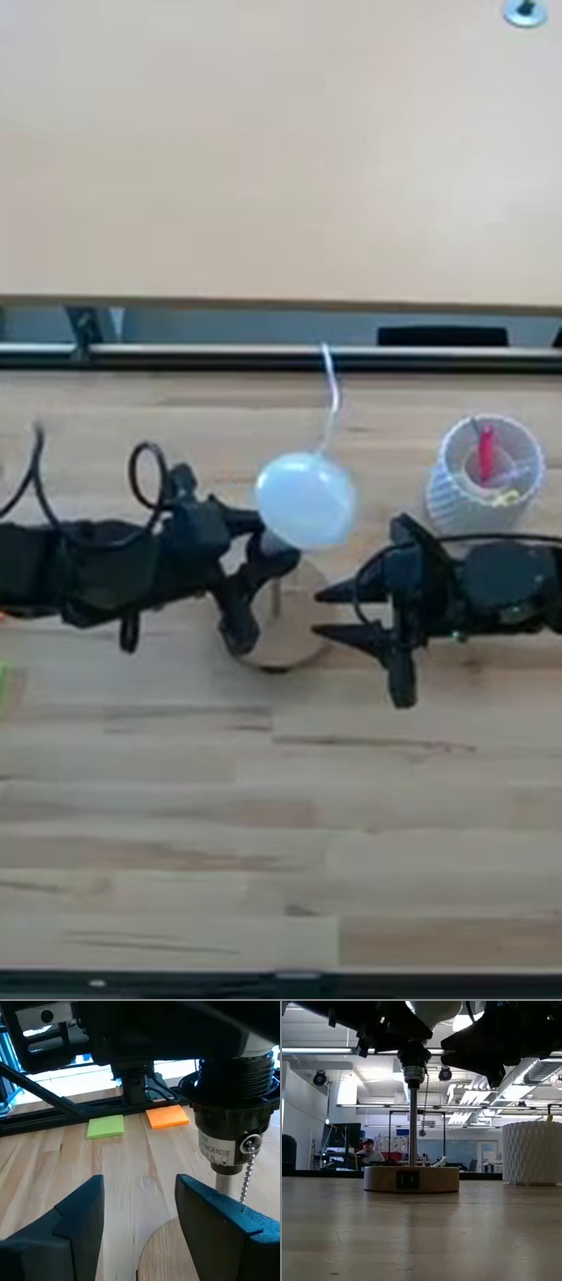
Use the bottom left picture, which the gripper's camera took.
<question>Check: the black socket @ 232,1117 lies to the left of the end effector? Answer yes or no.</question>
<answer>No.</answer>
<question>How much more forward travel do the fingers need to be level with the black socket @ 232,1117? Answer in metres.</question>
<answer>About 0.057 metres.</answer>
